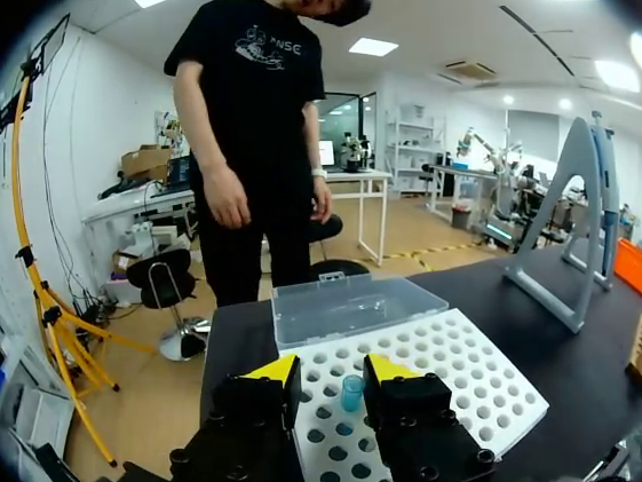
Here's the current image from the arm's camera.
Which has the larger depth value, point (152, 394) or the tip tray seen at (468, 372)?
point (152, 394)
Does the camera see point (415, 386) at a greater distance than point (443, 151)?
no
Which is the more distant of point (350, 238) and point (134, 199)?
point (350, 238)
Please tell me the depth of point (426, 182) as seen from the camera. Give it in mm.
4320 millimetres
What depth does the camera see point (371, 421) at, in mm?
80 millimetres
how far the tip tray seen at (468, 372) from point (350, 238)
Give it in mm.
2418 millimetres
